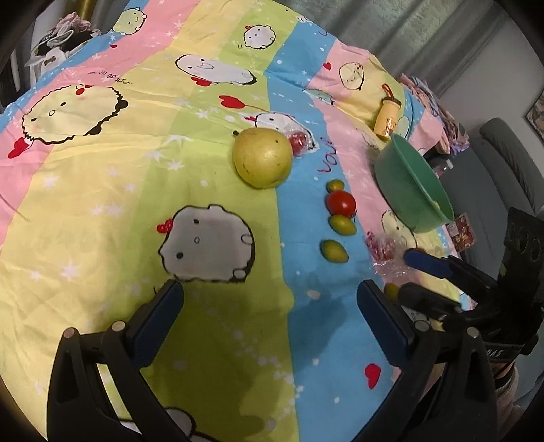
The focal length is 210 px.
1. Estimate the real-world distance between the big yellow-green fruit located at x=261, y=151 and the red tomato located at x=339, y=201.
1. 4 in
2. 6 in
1. 4 in
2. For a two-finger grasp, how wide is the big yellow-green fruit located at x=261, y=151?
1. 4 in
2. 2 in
2. 2 in
